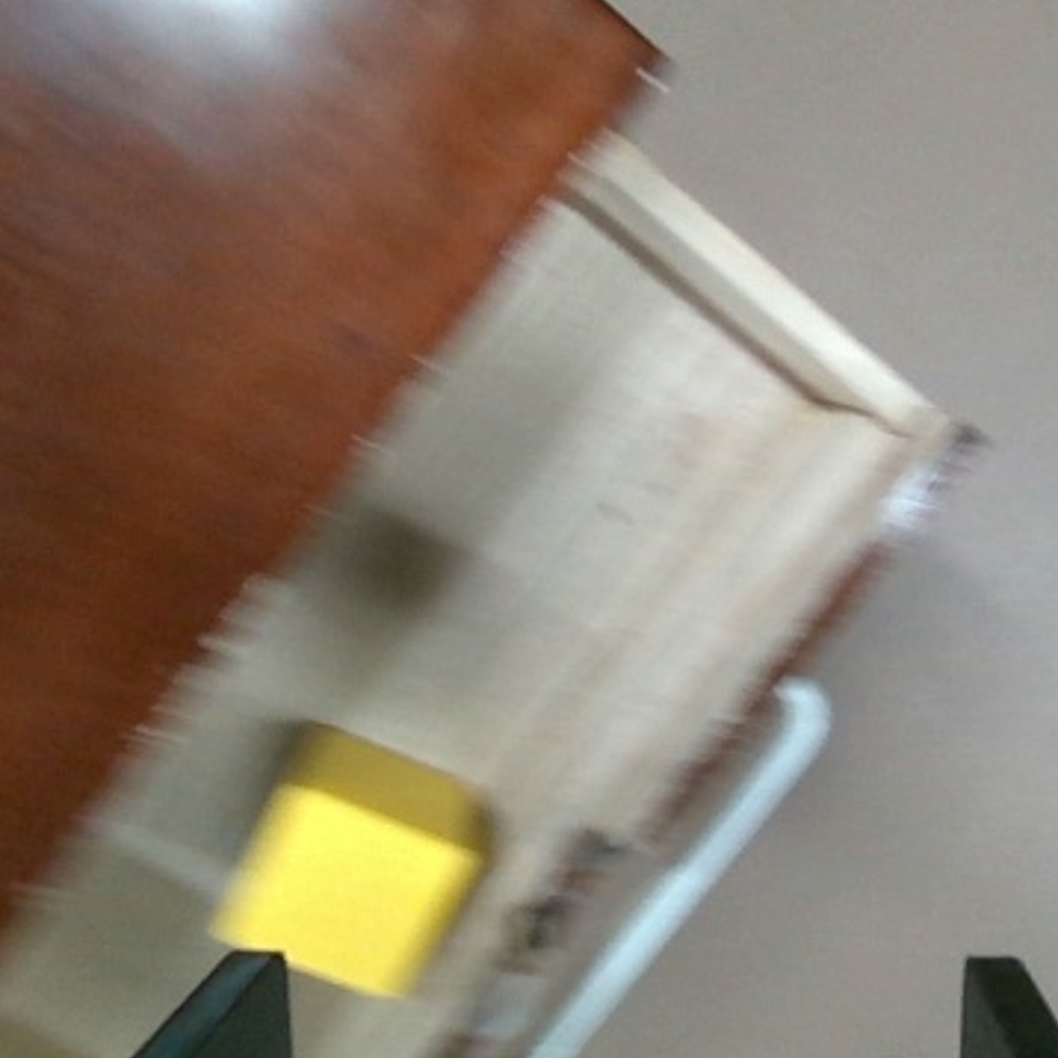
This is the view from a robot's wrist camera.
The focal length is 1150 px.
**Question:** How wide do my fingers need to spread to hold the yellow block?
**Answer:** 2.2 inches

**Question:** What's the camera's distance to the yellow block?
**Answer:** Approximately 11.9 inches.

